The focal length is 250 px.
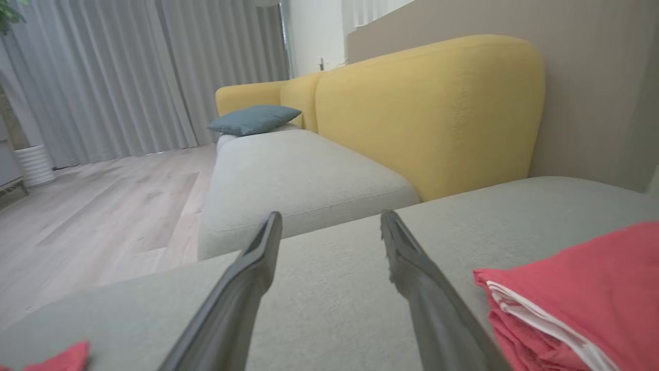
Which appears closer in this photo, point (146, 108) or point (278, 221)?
point (278, 221)

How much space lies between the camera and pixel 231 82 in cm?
323.8

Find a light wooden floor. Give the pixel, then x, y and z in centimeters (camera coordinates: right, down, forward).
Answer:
(103,206), at (-151.6, 6.4, 162.9)

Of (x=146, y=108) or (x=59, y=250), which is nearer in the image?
(x=59, y=250)

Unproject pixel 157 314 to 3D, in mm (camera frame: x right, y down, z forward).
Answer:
(-195, 134, 278)

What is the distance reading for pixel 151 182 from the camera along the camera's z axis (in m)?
2.022

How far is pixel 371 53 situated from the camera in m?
1.411

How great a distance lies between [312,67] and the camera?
2389 millimetres

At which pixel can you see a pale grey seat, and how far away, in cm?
[298, 174], 69.6 cm

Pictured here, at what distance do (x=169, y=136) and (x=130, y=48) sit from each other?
1.033 m

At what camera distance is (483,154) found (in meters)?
0.607

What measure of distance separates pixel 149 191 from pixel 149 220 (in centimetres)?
56.5

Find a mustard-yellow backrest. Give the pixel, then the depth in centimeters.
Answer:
[430,107], 61.9 centimeters

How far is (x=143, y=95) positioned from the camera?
2.955 m

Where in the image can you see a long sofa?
(288, 97)

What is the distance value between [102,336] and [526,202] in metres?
0.624

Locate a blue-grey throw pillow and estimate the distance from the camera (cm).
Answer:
[253,118], 156.7 cm

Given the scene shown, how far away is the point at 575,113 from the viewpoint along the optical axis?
0.588 m

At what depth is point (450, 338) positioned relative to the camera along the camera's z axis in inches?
2.37

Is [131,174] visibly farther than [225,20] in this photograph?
No

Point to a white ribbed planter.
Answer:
(34, 164)

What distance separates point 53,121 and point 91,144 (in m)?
0.431

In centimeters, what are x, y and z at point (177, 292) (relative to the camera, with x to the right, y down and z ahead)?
(-19.0, 12.0, 30.9)
